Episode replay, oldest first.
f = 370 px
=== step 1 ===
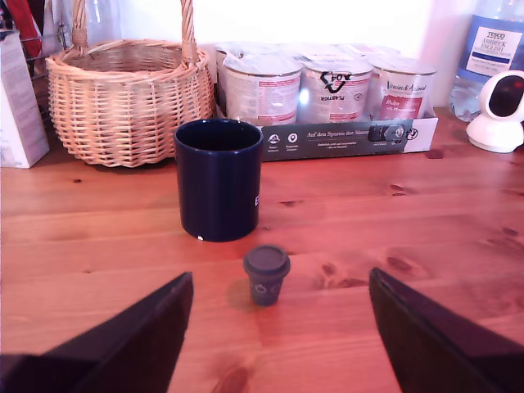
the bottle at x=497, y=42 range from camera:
60.0 cm
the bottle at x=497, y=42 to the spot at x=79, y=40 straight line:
62.8 cm
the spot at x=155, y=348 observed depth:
10.2 cm
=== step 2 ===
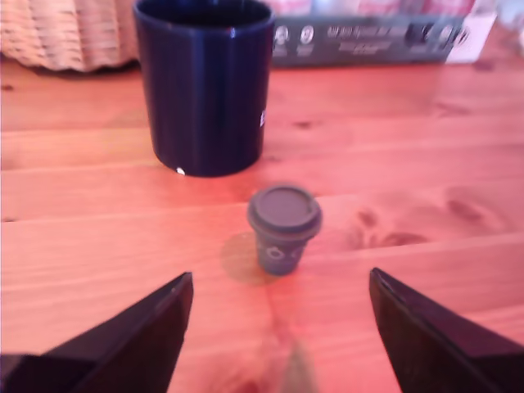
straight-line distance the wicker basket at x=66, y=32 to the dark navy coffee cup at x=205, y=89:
17.1 cm
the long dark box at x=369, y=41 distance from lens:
39.0 cm
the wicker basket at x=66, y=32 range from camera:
30.0 cm
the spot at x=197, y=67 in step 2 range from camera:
19.8 cm
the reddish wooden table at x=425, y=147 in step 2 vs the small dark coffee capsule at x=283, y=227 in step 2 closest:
the small dark coffee capsule
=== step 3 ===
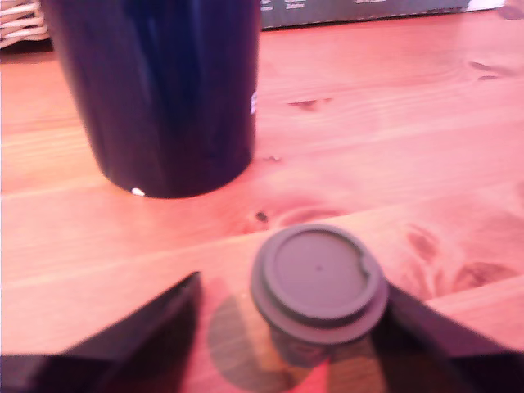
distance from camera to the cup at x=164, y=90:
13.0 cm
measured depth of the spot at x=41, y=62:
24.8 cm
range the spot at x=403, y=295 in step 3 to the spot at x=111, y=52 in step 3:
11.6 cm
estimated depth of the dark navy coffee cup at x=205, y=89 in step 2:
20.7 cm
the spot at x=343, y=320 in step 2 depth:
17.9 cm
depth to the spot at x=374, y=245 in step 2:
21.6 cm
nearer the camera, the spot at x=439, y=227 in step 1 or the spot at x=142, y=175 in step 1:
the spot at x=439, y=227 in step 1
